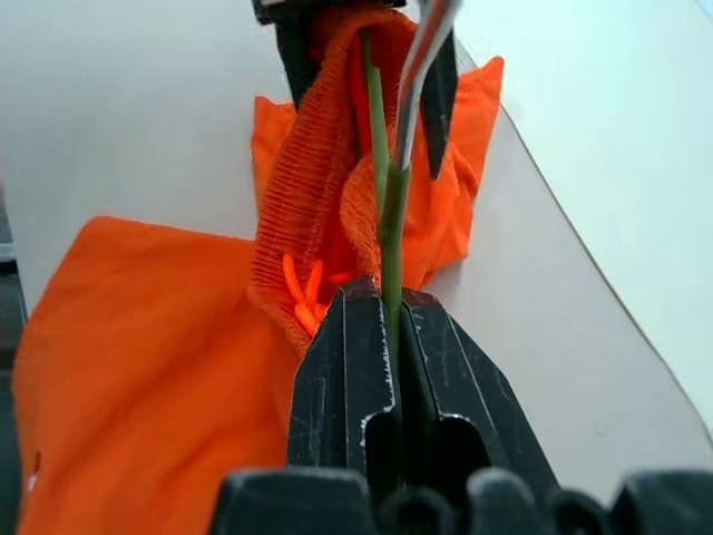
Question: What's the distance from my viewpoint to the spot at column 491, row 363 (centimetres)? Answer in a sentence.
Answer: From the viewpoint of this photo, the spot at column 491, row 363 is 6.6 centimetres away.

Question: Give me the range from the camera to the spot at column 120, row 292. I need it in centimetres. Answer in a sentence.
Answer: From the viewpoint of this photo, the spot at column 120, row 292 is 26.3 centimetres away.

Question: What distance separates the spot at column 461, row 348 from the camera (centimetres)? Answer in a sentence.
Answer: The spot at column 461, row 348 sits 6.7 centimetres from the camera.

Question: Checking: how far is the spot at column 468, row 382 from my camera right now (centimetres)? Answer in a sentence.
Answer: Measured from the camera, the spot at column 468, row 382 is 6.2 centimetres away.

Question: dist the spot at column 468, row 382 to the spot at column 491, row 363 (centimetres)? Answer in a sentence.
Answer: The segment joining the spot at column 468, row 382 and the spot at column 491, row 363 has a length of 0.7 centimetres.

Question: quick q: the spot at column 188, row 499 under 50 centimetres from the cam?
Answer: yes

